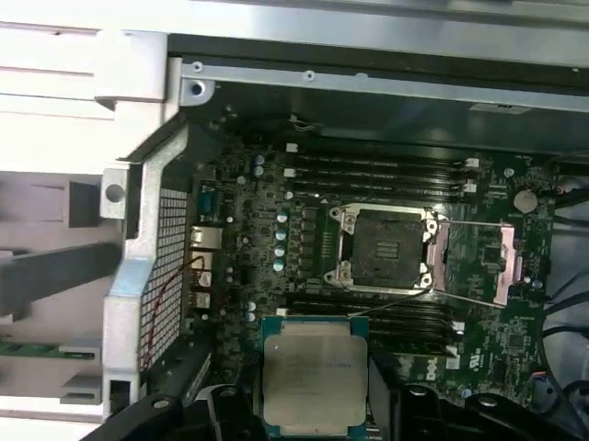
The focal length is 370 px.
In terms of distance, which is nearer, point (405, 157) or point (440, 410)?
point (440, 410)

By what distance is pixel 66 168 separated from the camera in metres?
0.330

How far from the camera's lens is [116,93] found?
0.530 feet

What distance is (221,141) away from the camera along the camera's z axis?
26.1cm

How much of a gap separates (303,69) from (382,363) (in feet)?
0.418

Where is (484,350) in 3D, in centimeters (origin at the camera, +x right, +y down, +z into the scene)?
(17.0, 11.1, 32.0)

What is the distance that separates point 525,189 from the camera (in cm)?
31.0

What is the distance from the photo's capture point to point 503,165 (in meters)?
0.313

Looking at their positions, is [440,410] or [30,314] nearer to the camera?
[440,410]

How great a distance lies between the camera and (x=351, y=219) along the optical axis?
31.0cm

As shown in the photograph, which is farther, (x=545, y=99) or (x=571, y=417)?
(x=571, y=417)

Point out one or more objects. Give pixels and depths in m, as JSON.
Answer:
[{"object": "open processor socket", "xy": [382, 246], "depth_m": 0.313}, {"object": "cpu", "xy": [312, 380], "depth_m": 0.151}]

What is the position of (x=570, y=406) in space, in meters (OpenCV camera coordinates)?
(0.233, 0.152, 0.303)

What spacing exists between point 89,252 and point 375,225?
9.38 inches

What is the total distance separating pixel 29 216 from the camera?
1.067 ft

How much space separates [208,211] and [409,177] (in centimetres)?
17.4

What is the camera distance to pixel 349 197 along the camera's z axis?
0.313 m

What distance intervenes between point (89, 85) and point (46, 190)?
0.102m
